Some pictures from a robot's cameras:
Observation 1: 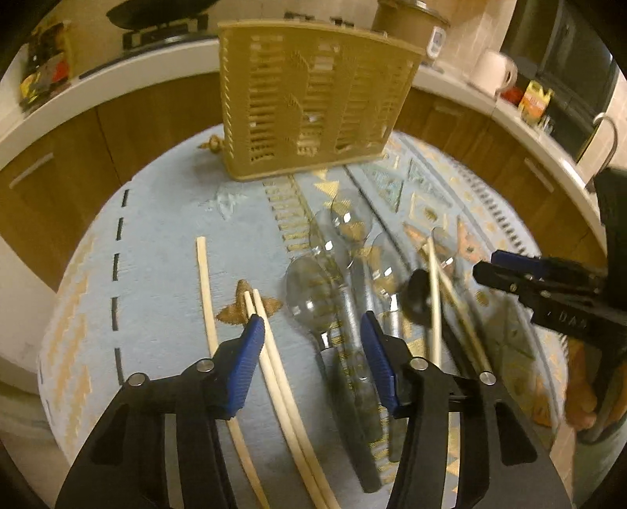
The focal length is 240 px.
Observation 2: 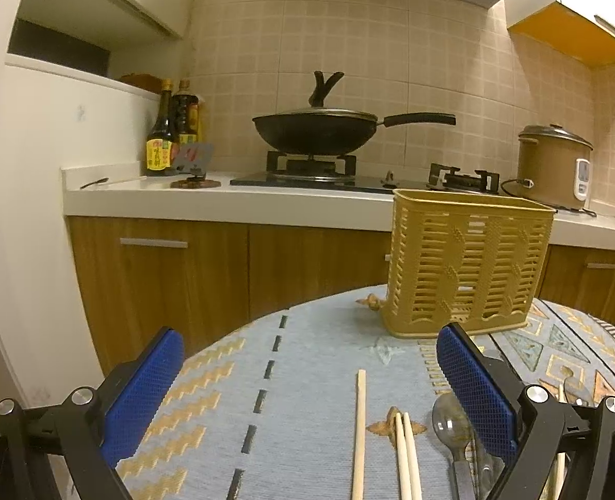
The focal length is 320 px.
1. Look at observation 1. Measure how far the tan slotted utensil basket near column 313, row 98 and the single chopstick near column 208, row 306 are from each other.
approx. 177 mm
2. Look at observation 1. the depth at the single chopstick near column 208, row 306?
approx. 147 mm
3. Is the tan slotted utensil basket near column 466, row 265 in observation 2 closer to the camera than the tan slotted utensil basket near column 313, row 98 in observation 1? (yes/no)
no
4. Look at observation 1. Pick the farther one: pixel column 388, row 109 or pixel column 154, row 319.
pixel column 388, row 109
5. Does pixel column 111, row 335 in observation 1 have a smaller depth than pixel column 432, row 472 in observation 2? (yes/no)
yes
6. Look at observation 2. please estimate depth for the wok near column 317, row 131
approx. 652 mm
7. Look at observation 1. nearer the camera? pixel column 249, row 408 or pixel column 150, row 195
pixel column 249, row 408
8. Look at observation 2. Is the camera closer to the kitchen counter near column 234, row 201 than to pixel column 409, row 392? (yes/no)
no
